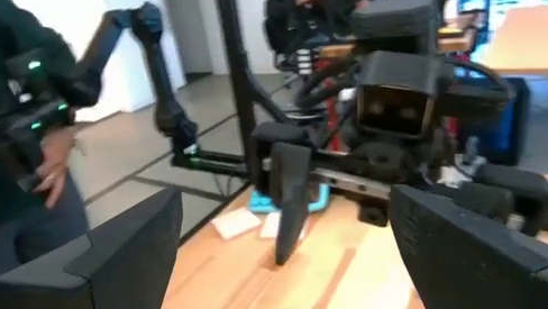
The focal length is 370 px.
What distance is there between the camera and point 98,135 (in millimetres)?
4497

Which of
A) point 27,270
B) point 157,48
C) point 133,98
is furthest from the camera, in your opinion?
point 133,98

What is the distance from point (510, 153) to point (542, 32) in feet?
2.425

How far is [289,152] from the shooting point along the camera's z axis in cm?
25.3

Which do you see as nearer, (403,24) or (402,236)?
(402,236)

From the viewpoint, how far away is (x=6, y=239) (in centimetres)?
80.6

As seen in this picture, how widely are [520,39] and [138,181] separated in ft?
9.435

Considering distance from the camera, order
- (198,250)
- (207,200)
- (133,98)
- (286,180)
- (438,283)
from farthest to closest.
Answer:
1. (133,98)
2. (207,200)
3. (198,250)
4. (286,180)
5. (438,283)

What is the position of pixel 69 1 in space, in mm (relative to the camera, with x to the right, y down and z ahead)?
(-2451, -1826, 4195)

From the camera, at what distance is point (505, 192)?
8.38 inches

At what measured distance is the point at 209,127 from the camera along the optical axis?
3942 mm

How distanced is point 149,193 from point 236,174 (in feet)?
7.078

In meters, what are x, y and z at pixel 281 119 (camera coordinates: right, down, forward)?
(0.015, -0.075, 0.779)

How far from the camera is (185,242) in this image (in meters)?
0.695

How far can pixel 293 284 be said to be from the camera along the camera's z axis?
1.837 feet

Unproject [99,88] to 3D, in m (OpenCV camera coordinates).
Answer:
(-0.343, -0.130, 0.700)

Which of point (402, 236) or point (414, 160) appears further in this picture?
point (414, 160)

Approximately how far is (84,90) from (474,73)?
2.140ft

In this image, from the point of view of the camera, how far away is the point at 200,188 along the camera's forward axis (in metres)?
2.834

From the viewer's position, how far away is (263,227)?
700mm

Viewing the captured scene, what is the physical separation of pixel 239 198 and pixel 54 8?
14.781ft

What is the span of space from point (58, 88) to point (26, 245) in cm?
44.1

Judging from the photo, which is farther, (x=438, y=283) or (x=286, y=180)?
(x=286, y=180)
